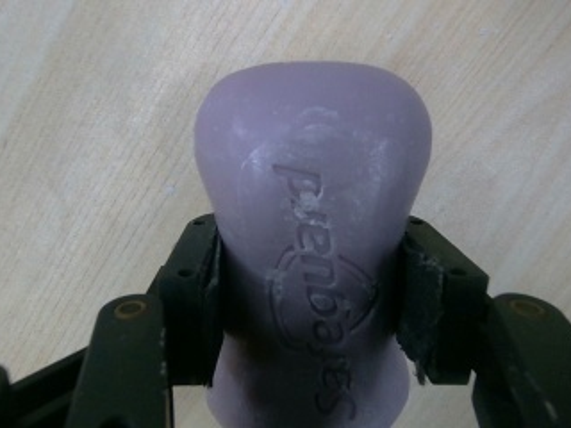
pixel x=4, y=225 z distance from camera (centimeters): 11.5
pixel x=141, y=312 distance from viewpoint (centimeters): 6.4
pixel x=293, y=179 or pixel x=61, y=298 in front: pixel x=293, y=179
